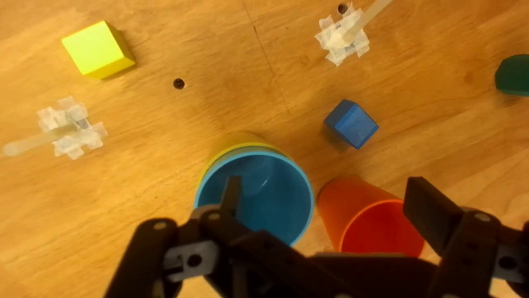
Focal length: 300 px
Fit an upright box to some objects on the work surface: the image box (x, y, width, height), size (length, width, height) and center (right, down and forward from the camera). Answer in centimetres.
1. translucent plastic stick: [3, 124, 74, 32], [1.3, 0.8, 9.7], [-15.0, -1.0, 21.5] cm
2. yellow cube: [62, 21, 74, 58], [3.8, 3.4, 3.0], [-12.4, -7.5, 23.6] cm
3. blue cube: [324, 99, 55, 50], [3.7, 3.0, 2.9], [7.7, -2.5, 28.4] cm

